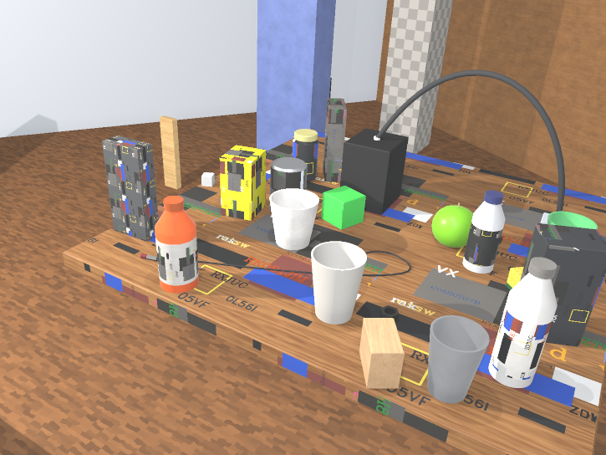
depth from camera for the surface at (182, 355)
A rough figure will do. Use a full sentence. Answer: Along the camera's viewing axis, the surface at (182, 355) is 187 centimeters out.
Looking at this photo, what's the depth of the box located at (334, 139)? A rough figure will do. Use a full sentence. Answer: The z-distance from the camera to the box located at (334, 139) is 124 centimeters.
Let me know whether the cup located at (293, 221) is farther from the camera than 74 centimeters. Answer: Yes.
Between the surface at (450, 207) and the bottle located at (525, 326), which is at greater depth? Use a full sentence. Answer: Between the surface at (450, 207) and the bottle located at (525, 326), the more distant from the lens is the surface at (450, 207).
